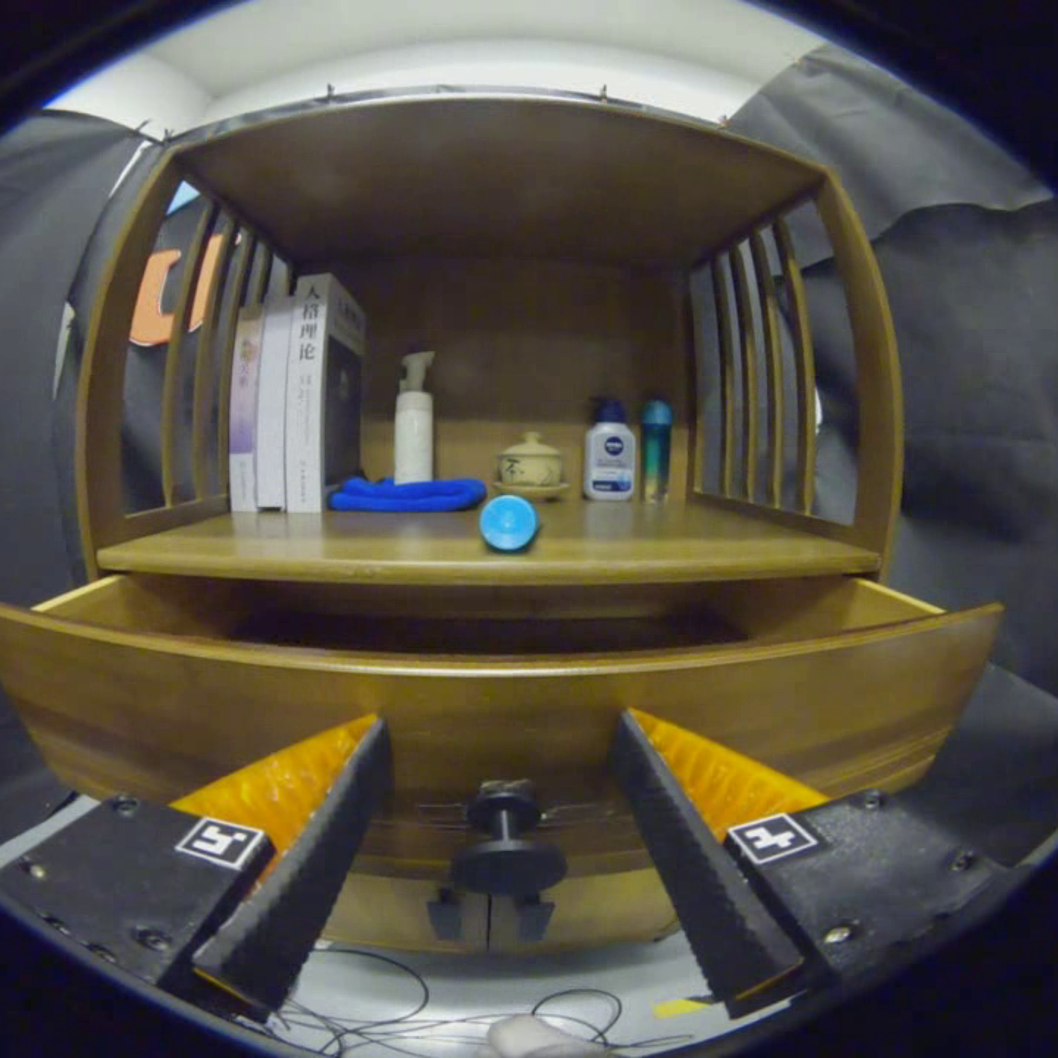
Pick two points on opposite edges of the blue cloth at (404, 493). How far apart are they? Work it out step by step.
True size ≈ 14.5 cm
Endpoints: (332, 493), (485, 493)
Size in pixels = 485 − 332 = 153 px
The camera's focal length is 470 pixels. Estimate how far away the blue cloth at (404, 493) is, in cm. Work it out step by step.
Depth = focal length × true size / size in pixels = 470 × 14.5 / 153 = 44.5 cm
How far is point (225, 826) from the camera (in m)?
0.06
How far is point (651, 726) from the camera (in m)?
0.13
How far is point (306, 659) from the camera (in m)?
0.14
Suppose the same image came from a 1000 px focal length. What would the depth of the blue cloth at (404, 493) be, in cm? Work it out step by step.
Depth = focal length × true size / size in pixels = 1000 × 14.5 / 153 = 94.8 cm
